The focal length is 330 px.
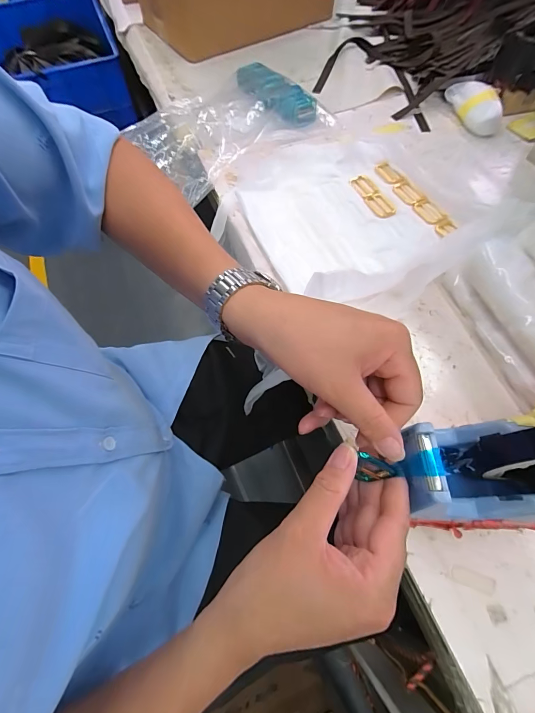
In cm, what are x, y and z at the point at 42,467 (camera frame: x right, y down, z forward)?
(-14.3, 7.1, 20.3)

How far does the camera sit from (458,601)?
0.268 m

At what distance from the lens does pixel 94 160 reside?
279 millimetres

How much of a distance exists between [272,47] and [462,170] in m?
0.509

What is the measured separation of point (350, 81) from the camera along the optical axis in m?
0.658

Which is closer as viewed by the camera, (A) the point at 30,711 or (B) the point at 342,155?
(A) the point at 30,711

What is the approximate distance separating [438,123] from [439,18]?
0.336 metres

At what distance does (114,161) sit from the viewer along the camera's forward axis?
0.286 m

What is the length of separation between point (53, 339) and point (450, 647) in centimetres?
37.0

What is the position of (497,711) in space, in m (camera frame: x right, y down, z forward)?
(0.165, 0.256, 0.237)

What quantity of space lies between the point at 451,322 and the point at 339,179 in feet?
0.888

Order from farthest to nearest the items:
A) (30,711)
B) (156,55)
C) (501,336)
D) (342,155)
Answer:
(156,55), (342,155), (501,336), (30,711)

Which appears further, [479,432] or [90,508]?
[479,432]

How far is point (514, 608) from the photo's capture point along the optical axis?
10.51 inches

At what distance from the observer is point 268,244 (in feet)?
1.498

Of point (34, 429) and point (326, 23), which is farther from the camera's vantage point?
point (326, 23)

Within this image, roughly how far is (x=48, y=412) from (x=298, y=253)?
35.5 centimetres

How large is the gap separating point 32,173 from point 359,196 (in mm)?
411

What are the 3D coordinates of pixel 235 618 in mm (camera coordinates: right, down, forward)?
(-19, 155, 190)

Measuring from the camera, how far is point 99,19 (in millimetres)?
1720

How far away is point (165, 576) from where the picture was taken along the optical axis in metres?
0.323

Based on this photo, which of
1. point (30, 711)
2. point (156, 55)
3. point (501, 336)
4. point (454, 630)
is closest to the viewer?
point (30, 711)

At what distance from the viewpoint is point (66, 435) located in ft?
0.719
